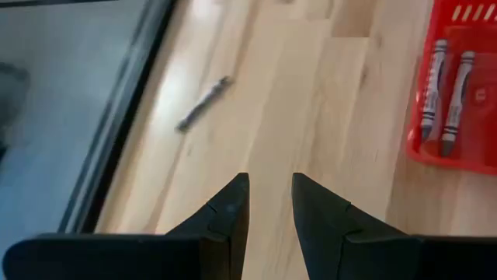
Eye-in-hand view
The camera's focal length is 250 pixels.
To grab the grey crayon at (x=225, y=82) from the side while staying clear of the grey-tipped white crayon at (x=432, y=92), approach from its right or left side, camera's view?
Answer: left
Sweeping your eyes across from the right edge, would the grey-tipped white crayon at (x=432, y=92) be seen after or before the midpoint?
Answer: before
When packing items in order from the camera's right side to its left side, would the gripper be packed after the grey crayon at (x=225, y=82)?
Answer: no
